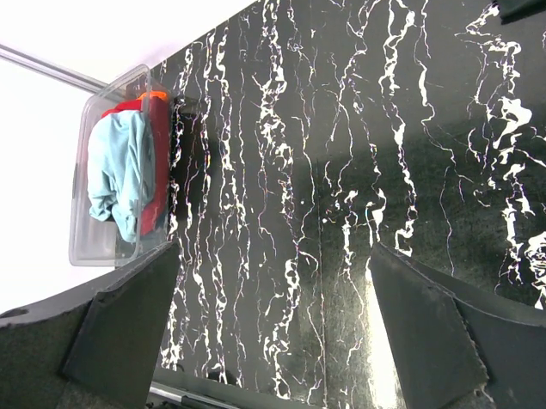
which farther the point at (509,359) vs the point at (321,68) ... the point at (321,68)
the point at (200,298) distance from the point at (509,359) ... 61.1 centimetres
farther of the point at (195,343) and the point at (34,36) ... the point at (34,36)
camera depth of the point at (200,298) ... 62.6 centimetres
